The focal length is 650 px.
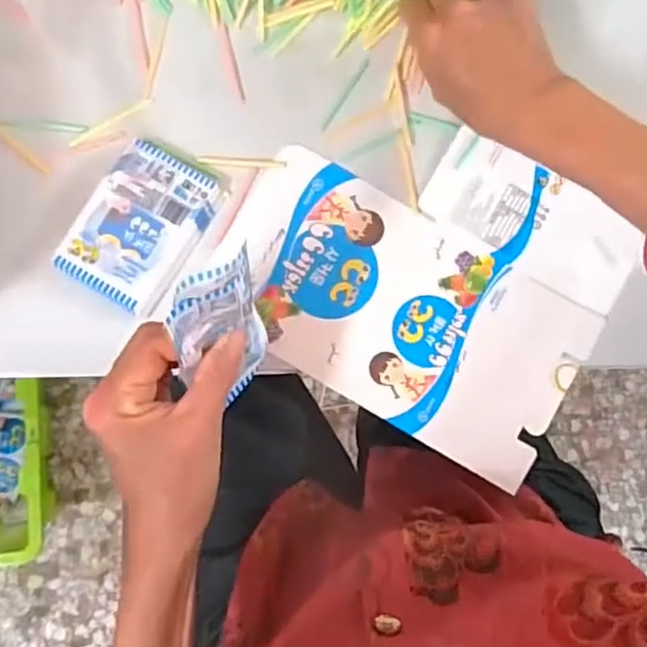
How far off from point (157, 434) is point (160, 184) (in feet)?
0.646

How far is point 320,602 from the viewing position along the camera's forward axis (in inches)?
14.45

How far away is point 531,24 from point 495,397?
23.6cm

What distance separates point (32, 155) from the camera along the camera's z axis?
453 millimetres

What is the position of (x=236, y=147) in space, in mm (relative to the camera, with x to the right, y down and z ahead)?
(-61, -124, 462)

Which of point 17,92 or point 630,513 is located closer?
point 17,92

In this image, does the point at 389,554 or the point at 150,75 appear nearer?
the point at 389,554

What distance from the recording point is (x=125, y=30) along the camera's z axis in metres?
0.475

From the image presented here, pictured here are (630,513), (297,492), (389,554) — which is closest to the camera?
(389,554)

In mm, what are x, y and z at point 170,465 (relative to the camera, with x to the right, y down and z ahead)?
(-76, 71, 323)

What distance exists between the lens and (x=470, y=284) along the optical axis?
17.92 inches

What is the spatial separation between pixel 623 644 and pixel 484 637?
0.202 feet

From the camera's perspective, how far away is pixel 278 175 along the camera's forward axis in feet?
1.521

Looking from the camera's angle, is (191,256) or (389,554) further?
(191,256)

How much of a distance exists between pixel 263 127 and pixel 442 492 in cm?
30.4

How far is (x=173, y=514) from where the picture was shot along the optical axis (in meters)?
0.329

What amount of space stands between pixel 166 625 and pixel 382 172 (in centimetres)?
31.9

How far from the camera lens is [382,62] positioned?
473mm

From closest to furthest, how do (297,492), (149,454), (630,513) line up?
(149,454) < (297,492) < (630,513)

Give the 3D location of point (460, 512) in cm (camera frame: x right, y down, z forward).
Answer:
(10.2, 14.0, 48.2)

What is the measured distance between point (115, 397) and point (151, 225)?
0.162 m

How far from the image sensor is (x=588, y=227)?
18.27 inches

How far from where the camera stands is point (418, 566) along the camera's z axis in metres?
0.365
